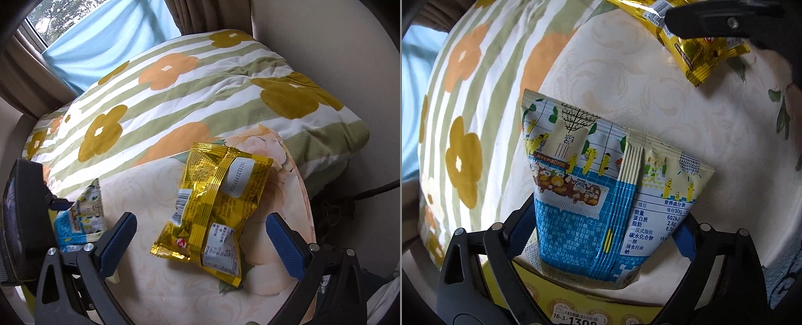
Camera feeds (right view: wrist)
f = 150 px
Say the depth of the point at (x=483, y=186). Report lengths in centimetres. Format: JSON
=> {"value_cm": 33.3}
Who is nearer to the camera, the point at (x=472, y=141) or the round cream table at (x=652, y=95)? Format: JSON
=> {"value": "round cream table at (x=652, y=95)"}
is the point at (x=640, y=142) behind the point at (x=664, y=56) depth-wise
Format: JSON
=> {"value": false}
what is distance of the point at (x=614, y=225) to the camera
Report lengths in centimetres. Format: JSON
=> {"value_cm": 6.4}
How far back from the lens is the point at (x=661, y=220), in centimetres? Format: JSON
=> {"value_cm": 6.7}
